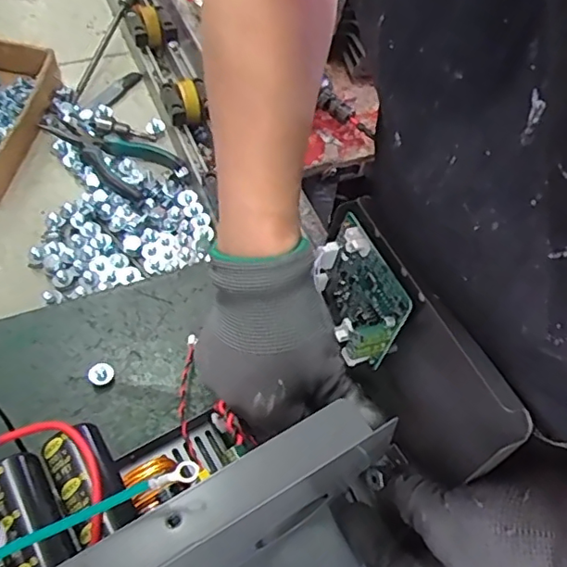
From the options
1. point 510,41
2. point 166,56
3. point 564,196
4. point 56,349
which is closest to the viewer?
point 564,196

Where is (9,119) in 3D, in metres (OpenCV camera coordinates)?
(-0.298, -0.179, 0.616)

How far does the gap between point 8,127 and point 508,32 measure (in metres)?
0.59

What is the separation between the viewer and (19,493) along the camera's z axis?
0.734 ft

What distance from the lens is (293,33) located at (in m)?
0.30

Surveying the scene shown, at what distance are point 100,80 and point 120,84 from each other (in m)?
0.02

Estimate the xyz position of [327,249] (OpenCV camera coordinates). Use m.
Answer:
(0.025, -0.020, 0.328)

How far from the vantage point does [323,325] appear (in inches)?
12.46

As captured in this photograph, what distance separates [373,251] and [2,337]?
0.889ft

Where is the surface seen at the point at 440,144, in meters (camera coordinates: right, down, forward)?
(0.046, -0.041, 0.165)

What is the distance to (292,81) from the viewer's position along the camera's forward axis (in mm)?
304

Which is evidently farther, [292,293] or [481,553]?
[292,293]

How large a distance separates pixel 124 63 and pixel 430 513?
2.086 ft

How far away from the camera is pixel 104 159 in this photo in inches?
23.23

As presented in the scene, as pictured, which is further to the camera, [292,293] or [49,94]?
[49,94]

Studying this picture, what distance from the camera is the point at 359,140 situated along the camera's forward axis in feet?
1.88

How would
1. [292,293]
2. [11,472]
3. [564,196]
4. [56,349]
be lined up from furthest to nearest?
1. [56,349]
2. [292,293]
3. [11,472]
4. [564,196]

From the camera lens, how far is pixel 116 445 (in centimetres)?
37.0

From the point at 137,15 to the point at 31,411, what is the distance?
1.631 ft

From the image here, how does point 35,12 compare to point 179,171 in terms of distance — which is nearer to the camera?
point 179,171

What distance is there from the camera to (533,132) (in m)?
0.14

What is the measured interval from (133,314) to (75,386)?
67 millimetres

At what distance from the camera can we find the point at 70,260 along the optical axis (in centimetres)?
53.1
